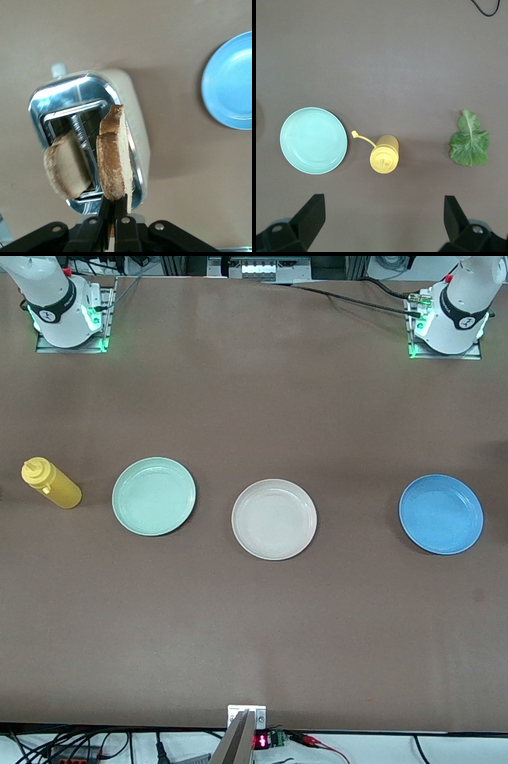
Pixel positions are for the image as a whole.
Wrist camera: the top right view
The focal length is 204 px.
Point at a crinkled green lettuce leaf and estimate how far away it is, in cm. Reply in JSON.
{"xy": [469, 140], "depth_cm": 58.3}
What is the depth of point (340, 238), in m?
0.651
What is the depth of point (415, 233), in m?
0.642
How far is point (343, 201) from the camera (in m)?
0.635
